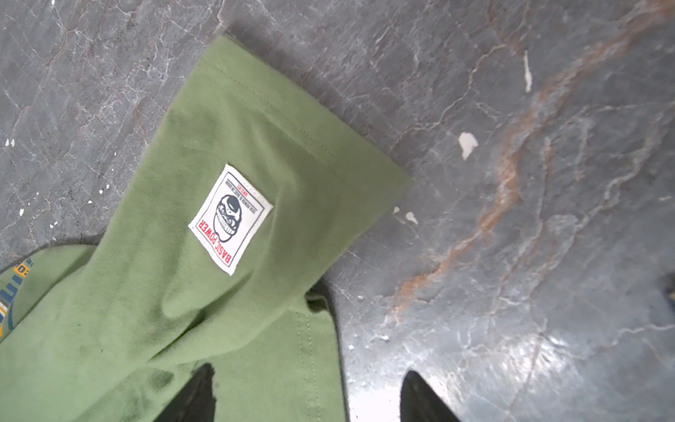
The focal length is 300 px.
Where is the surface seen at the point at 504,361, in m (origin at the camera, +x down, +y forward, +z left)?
(0.063, 0.139, -0.074)

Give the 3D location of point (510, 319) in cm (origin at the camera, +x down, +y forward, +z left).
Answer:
(4.5, 13.7, -7.6)

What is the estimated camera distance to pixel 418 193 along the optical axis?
0.14 m

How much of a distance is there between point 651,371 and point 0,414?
1.204ft

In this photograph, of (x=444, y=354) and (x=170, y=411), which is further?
(x=444, y=354)

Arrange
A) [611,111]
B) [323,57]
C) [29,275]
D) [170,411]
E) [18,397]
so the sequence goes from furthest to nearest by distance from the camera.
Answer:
[29,275], [18,397], [323,57], [611,111], [170,411]

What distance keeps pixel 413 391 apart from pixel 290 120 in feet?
0.41

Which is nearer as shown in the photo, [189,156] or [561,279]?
[561,279]

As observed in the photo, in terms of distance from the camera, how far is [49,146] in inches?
8.06

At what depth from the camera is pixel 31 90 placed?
0.21m

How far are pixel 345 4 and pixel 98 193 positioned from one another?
196mm

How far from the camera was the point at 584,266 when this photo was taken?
130 millimetres

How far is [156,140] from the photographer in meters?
0.17

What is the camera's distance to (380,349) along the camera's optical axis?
0.15 m

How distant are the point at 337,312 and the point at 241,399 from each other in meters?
0.08

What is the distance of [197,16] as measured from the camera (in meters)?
0.17

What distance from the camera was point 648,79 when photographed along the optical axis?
12.2cm

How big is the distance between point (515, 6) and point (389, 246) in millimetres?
109

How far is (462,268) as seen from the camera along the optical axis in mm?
141

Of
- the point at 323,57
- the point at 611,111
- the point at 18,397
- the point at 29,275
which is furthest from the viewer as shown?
the point at 29,275

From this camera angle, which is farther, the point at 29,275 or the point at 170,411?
the point at 29,275

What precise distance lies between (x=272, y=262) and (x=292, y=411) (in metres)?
0.08

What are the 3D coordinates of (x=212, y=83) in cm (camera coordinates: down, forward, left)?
(-6.9, 16.6, 7.3)
